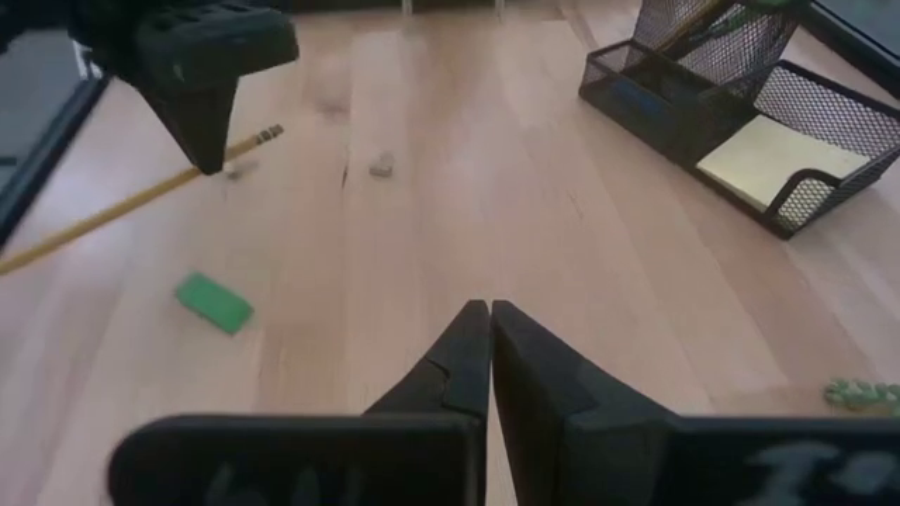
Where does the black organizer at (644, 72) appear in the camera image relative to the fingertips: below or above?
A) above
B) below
A
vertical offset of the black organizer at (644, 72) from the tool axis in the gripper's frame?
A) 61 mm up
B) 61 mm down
A
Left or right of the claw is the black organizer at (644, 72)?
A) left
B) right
B
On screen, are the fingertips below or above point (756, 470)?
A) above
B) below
A
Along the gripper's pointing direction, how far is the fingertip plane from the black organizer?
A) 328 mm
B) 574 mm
A
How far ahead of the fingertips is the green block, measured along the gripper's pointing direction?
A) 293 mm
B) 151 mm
B
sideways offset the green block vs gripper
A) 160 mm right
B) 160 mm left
B
